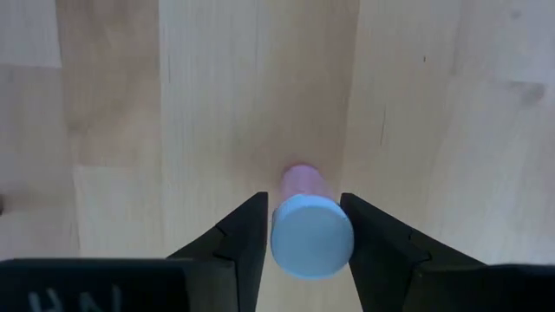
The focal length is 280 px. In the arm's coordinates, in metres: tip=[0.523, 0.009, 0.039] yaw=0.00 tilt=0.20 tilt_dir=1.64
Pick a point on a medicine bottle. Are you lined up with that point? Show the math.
Medicine bottle: at (312, 236)
Where the gripper would land: (305, 207)
Gap right in the image ≈ 0.000 m
Gap up in the image ≈ 0.001 m
Image right, in the arm's axes = (cos(yaw), sin(yaw)) = (cos(0.00), sin(0.00)) = (1.000, 0.000)
Image up, in the arm's axes = (-sin(yaw), cos(yaw)) = (0.000, 1.000)
Move = gap right × image right + gap up × image up = 0.000 × (1.000, 0.000) + 0.001 × (0.000, 1.000) = (0.000, 0.001) m
Target = tip + move = (0.523, 0.009) + (0.000, 0.001) = (0.523, 0.010) m
Distance to move = √(0.000² + 0.001²) = 0.001 m
Lined up (within 0.02 m)? 0.001 < 0.02, so yes
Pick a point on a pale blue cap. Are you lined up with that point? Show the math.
Pale blue cap: at (279, 243)
Where the gripper would land: (305, 207)
Gap right in the image ≈ -0.010 m
Gap up in the image ≈ -0.001 m
Image right, in the arm's axes = (cos(yaw), sin(yaw)) = (cos(0.00), sin(0.00)) = (1.000, 0.000)
Image up, in the arm's axes = (-sin(yaw), cos(yaw)) = (0.000, 1.000)
Move = gap right × image right + gap up × image up = -0.010 × (1.000, 0.000) + (-0.001) × (0.000, 1.000) = (-0.010, -0.001) m
Target = tip + move = (0.523, 0.009) + (-0.010, -0.001) = (0.513, 0.008) m
Distance to move = √((-0.010)² + (-0.001)²) = 0.010 m
Lined up (within 0.02 m)? 0.010 < 0.02, so yes
